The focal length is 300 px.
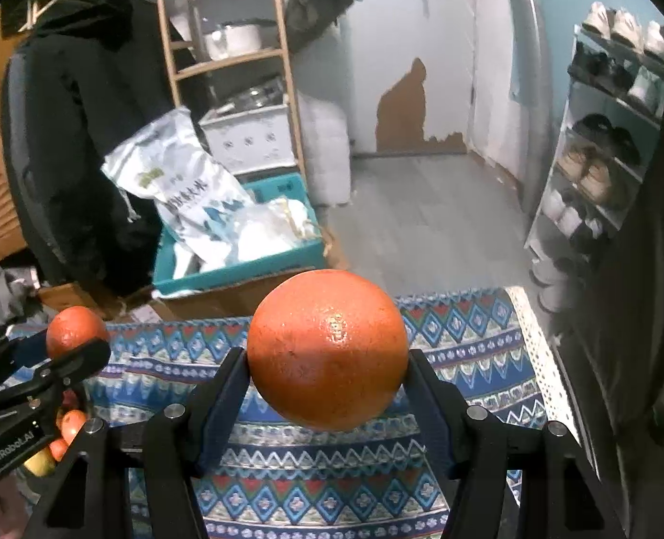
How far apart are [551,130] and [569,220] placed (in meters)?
0.479

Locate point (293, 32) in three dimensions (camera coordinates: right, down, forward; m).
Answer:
(-0.094, -0.607, 0.567)

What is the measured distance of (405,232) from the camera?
110.0cm

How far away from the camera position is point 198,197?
0.572 m

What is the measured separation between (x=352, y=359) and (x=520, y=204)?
4.840 feet

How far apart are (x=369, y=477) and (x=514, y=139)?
159.9 cm

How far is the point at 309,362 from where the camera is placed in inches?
3.62

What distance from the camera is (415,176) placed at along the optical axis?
4.594 feet

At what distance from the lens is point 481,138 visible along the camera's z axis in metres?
1.433

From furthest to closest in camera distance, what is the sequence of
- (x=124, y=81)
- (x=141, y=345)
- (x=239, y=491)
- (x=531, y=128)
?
(x=531, y=128) > (x=124, y=81) > (x=141, y=345) > (x=239, y=491)

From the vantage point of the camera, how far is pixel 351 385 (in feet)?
0.297

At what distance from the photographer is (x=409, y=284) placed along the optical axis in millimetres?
919

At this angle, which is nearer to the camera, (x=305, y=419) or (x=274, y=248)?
(x=305, y=419)

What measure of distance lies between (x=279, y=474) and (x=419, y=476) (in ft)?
0.517

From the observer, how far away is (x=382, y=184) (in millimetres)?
1352

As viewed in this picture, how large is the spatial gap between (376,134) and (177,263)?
129.9cm

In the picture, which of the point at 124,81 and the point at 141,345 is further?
the point at 124,81

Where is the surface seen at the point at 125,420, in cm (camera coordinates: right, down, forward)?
(-27.3, 19.8, 28.2)

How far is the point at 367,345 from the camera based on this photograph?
0.093m

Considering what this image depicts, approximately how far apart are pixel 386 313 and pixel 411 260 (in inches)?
36.46

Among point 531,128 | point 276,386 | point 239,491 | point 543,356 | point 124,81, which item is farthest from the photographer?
point 531,128

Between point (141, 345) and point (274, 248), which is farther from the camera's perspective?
point (274, 248)

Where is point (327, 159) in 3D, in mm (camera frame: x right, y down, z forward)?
(-14, -424, 1080)
